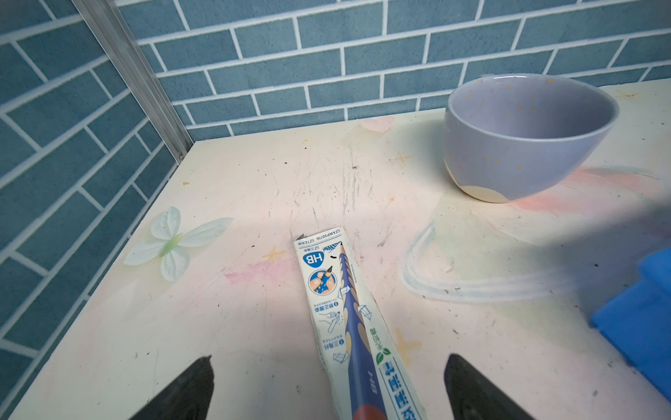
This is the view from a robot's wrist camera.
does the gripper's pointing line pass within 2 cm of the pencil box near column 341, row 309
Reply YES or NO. NO
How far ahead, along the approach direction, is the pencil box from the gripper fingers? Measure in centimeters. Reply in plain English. Looking down the gripper's axis, the fingertips are behind the pencil box by 6.6 cm.
